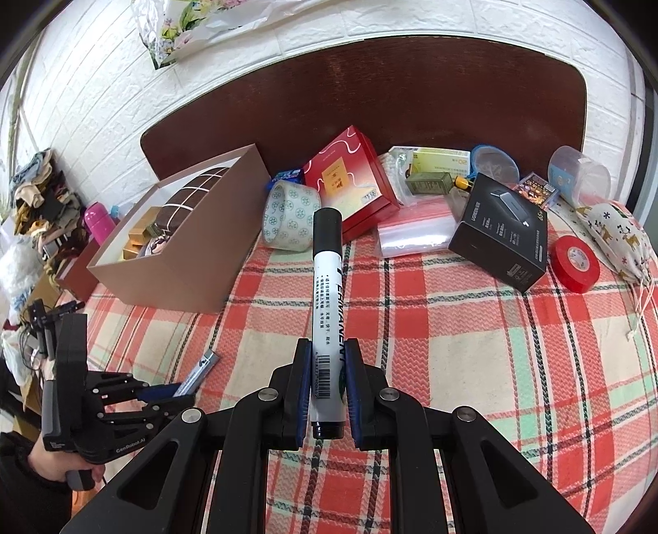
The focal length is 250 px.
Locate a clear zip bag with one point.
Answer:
[415, 231]

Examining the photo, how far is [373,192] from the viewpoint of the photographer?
249 millimetres

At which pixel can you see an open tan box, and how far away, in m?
(172, 267), 0.236 m

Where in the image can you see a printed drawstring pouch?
(615, 234)

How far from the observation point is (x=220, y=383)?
0.777 feet

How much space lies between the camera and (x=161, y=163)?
0.425m

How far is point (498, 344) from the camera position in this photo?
0.613 feet

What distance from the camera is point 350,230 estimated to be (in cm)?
29.2

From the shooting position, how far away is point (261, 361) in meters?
0.245

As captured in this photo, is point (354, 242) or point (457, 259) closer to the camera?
point (457, 259)

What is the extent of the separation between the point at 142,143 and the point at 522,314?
712mm

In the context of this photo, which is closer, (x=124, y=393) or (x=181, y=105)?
(x=124, y=393)

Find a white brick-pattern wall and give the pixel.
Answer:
(370, 24)

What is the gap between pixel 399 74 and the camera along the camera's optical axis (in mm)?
247

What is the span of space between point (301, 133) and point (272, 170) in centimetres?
9.0

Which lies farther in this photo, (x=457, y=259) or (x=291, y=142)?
(x=291, y=142)

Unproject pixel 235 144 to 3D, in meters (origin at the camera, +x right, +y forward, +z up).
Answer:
(-0.160, 0.376, 0.238)

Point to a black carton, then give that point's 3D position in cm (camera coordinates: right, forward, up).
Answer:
[501,231], at (16.1, 19.1, 4.5)

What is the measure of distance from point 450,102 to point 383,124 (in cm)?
10.6

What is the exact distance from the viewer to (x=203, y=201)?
27.1 centimetres

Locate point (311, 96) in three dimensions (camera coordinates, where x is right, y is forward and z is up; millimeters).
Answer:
(-24, 298, 268)

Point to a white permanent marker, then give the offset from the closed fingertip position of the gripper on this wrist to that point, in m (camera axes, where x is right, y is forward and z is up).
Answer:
(326, 308), offset (-0.002, -0.009, 0.023)

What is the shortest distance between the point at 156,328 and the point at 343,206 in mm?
324
